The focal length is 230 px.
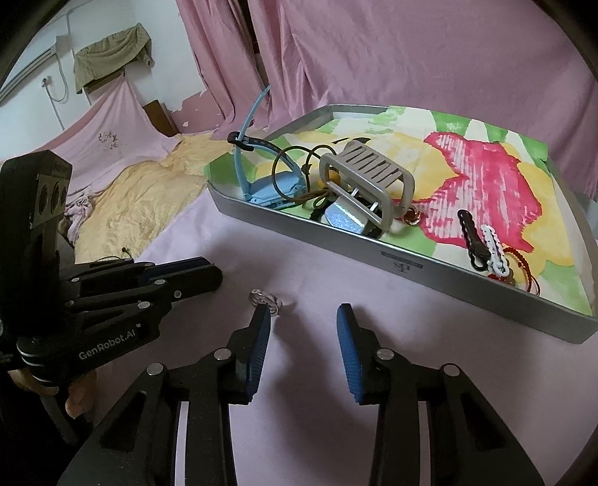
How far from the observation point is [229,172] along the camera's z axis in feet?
0.706

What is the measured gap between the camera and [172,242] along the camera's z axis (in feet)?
0.690

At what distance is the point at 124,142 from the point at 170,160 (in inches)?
26.80

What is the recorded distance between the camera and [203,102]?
1473mm

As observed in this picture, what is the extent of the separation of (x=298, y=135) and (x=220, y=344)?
26.9 cm

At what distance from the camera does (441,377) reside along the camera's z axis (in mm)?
61

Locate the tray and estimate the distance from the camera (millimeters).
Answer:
(467,295), 103 millimeters

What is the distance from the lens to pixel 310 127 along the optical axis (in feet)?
0.974

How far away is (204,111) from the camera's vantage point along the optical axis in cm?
155.3

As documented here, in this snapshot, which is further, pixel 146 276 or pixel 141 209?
pixel 141 209

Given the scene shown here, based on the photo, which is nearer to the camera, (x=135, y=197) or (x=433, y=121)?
(x=433, y=121)

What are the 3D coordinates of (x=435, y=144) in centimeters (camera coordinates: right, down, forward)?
(16.5, -13.1, 22.3)

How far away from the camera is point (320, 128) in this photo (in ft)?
1.002

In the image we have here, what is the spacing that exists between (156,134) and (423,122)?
2.378 metres

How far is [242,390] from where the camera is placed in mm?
60

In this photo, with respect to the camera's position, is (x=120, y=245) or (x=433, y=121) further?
(x=120, y=245)

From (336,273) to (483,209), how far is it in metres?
0.143

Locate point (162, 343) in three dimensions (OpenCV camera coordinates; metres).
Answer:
(-0.100, 0.066, 0.136)
